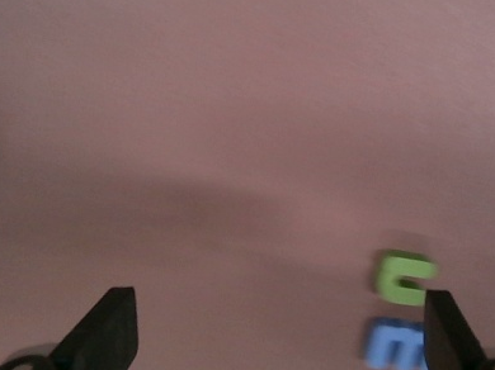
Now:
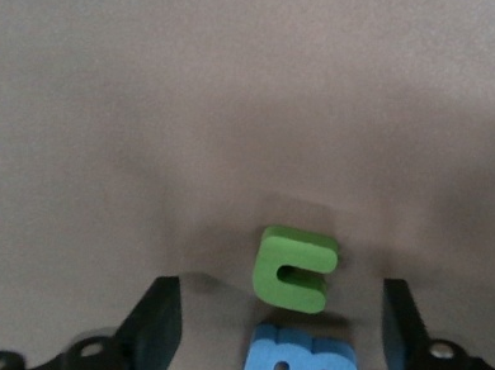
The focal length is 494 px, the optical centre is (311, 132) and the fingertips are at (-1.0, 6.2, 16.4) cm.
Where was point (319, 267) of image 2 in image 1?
[423, 275]
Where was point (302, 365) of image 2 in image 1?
[408, 342]
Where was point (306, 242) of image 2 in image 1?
[414, 259]
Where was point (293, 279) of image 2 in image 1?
[406, 284]
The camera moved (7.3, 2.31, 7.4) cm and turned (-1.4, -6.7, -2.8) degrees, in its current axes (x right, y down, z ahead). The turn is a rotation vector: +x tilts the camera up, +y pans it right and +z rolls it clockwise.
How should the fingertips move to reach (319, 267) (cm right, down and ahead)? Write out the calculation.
Same point in image 1: (423, 275)
Lens distortion: small
Corrected for the turn = (423, 275) rotated by (1.4, 6.7, 2.8) degrees = (477, 273)
Disparity in x = 477 - 319 = 158 px
Pixels from centre = 477 - 311 = 166 px
Depth = (focal length × move right - pixels from centre × move ahead) / disparity = (494 × 7.3 - 166 × 7.4) / 158 = (3606.2 - 1228.4) / 158 = 2377.8 / 158 = 15.0 cm
Right of the camera = (x - centre x) × depth / focal length = (319 - 311) × 15.0 / 494 = 0.2 cm
Down from the camera = (y - centre y) × depth / focal length = (267 - 132) × 15.0 / 494 = 4.1 cm
Offset = (right, down, depth) - fingertips = (0.2, 4.1, 15.0) - (-1.0, 6.2, 16.4) = (1.2, -2.1, -1.4) cm
Between the fingers? no
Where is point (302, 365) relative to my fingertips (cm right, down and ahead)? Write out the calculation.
Same point in image 1: (408, 342)
Lens distortion: small
Corrected for the turn = (408, 342) rotated by (1.4, 6.7, 2.8) degrees = (458, 340)
Disparity in x = 458 - 302 = 156 px
Pixels from centre = 458 - 311 = 147 px
Depth = (focal length × move right - pixels from centre × move ahead) / disparity = (494 × 7.3 - 147 × 7.4) / 156 = (3606.2 - 1087.8) / 156 = 2518.4 / 156 = 16.1 cm
Right of the camera = (x - centre x) × depth / focal length = (302 - 311) × 16.1 / 494 = -0.3 cm
Down from the camera = (y - centre y) × depth / focal length = (365 - 132) × 16.1 / 494 = 7.6 cm
Offset = (right, down, depth) - fingertips = (-0.3, 7.6, 16.1) - (-1.0, 6.2, 16.4) = (0.7, 1.4, -0.3) cm
Between the fingers? maybe
